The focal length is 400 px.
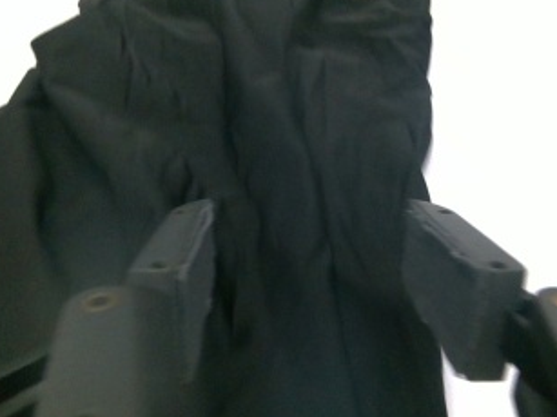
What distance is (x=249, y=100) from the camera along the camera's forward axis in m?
0.189

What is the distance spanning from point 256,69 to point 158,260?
0.479 ft

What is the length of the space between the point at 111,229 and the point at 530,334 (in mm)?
150

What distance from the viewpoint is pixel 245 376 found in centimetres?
12.5

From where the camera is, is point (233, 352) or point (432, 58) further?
point (432, 58)

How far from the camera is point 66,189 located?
0.585ft

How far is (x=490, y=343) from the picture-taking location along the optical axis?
0.241ft

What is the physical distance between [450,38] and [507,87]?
4.4cm

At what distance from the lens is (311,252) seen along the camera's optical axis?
0.518 ft

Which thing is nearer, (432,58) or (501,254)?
(501,254)

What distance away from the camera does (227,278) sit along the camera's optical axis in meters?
0.149

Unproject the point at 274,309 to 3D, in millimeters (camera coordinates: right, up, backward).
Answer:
(-1, -36, -143)

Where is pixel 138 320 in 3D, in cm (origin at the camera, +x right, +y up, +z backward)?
(-2.2, -1.7, -6.1)

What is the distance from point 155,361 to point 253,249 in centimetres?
10.3

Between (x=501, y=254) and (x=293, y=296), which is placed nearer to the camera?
(x=501, y=254)

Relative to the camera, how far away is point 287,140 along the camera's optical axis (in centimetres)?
17.8

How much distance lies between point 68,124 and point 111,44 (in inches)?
1.95

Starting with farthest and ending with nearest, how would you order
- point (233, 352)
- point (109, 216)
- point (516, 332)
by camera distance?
point (109, 216) > point (233, 352) > point (516, 332)

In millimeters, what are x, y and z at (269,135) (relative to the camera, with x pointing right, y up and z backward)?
(-4, 34, -181)

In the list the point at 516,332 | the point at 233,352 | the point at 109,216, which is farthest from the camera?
the point at 109,216

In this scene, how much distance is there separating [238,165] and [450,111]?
105 millimetres

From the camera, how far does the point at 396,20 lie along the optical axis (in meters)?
0.209

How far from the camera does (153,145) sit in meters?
0.181
